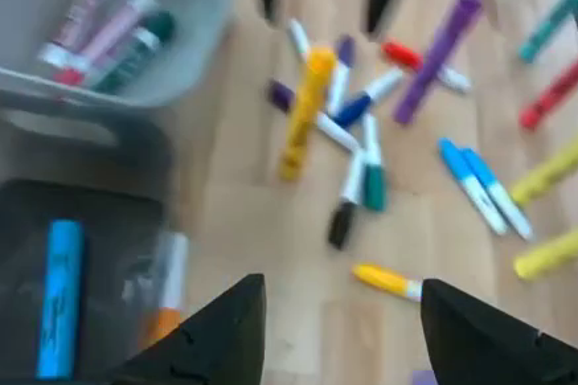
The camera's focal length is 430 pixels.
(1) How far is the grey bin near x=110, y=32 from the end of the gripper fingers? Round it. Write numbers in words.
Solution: Thirty-two centimetres
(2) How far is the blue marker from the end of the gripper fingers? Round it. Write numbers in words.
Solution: Twenty-one centimetres
